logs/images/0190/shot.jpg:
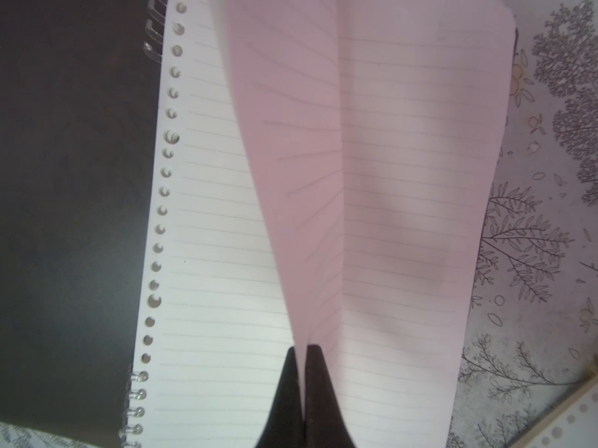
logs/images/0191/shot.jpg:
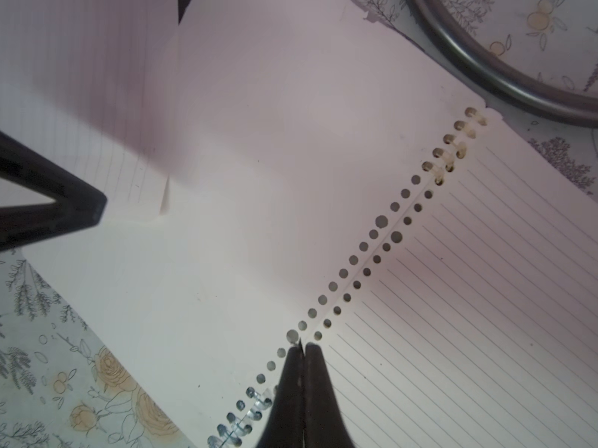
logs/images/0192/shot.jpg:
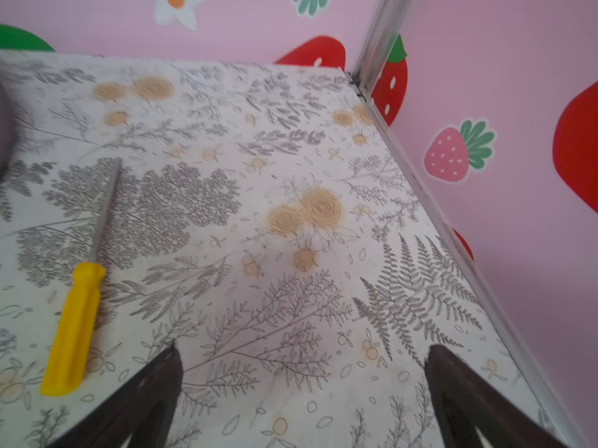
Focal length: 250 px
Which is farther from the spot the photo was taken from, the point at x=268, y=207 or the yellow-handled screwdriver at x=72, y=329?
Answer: The point at x=268, y=207.
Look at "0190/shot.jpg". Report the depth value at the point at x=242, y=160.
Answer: Roughly 134 millimeters.
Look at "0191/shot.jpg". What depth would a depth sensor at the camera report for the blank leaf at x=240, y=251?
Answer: Roughly 170 millimeters.
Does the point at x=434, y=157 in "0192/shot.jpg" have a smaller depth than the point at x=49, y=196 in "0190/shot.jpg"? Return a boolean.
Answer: False
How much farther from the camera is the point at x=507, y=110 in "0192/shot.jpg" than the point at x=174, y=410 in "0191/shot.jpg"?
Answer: 76 millimeters.
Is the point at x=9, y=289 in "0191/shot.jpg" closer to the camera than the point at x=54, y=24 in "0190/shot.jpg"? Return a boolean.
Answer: False
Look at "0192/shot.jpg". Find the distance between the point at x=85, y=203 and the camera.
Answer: Roughly 202 millimeters.
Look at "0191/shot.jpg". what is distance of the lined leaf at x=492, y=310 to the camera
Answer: Roughly 163 millimeters.
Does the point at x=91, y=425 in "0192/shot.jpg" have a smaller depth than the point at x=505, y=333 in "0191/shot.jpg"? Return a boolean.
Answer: True
